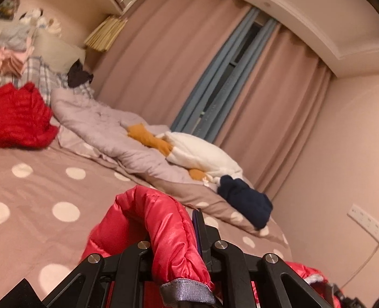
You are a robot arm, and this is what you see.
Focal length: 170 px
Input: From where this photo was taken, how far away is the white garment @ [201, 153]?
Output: Around 0.85 metres
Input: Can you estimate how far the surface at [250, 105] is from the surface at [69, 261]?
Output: Around 1.54 metres
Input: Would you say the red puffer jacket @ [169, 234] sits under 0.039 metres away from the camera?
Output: No
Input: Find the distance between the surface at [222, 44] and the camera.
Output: Around 1.28 metres
